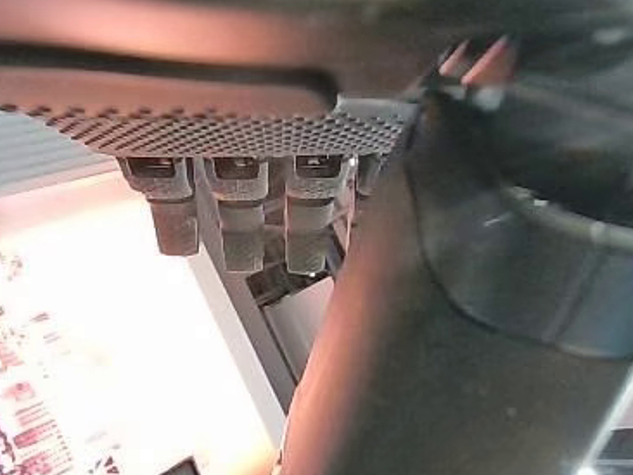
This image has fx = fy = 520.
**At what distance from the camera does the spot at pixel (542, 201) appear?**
Its depth is about 55 mm.

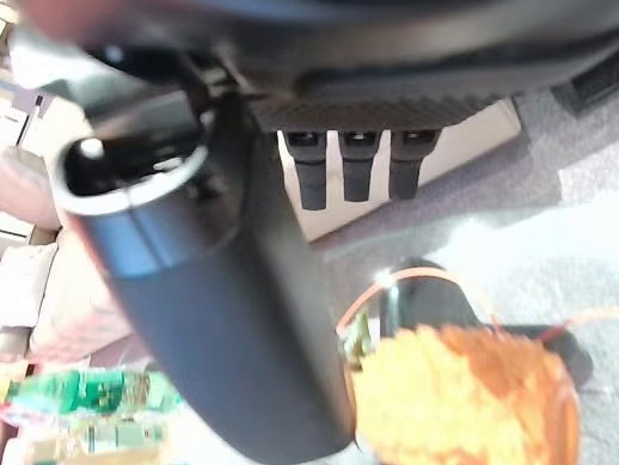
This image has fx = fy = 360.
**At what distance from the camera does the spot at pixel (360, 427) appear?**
Its depth is about 218 mm.

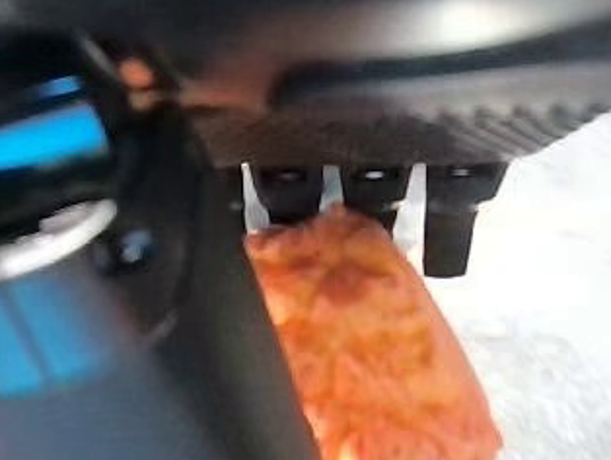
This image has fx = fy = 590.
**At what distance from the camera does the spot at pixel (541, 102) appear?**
Its depth is about 61 mm.

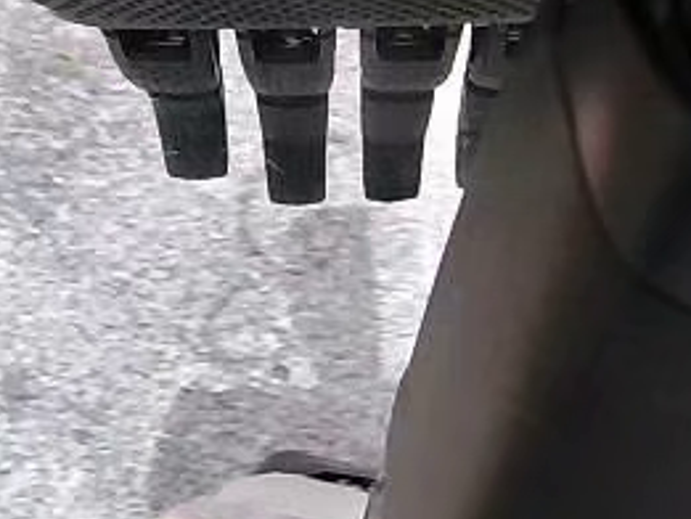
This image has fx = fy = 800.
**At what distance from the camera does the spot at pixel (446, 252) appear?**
Its depth is about 79 mm.

